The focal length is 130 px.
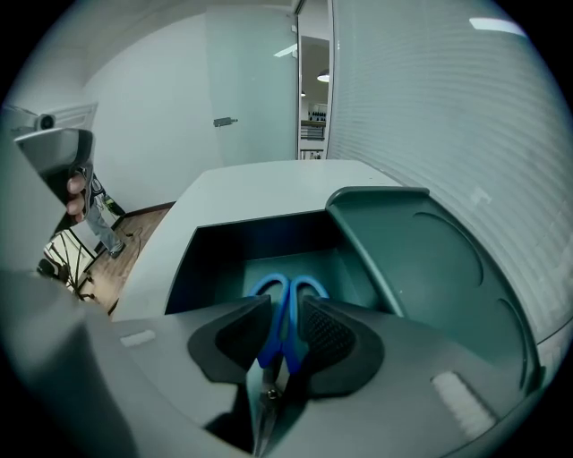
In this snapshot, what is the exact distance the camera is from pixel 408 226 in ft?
0.323

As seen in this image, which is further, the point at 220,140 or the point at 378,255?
the point at 220,140

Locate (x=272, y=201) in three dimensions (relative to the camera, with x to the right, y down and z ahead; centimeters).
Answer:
(-2.8, -5.2, 25.7)

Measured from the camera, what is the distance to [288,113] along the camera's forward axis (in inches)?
52.73

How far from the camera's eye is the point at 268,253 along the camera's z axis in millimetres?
155

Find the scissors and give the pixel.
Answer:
(286, 296)

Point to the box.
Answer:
[216, 242]

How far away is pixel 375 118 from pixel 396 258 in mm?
603

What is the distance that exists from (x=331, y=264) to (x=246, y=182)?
0.950 ft

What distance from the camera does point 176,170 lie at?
1.418 meters

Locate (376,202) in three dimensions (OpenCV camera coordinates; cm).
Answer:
(8.7, -2.5, 11.7)

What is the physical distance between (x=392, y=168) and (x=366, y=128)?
0.223m

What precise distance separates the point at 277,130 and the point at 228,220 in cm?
169.3

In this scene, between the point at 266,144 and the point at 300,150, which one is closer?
the point at 266,144

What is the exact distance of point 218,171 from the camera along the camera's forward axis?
1.390 ft

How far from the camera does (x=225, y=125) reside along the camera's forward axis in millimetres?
1184

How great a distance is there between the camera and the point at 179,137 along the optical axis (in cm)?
116.8

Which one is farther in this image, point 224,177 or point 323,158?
point 323,158

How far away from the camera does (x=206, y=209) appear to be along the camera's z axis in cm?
24.2
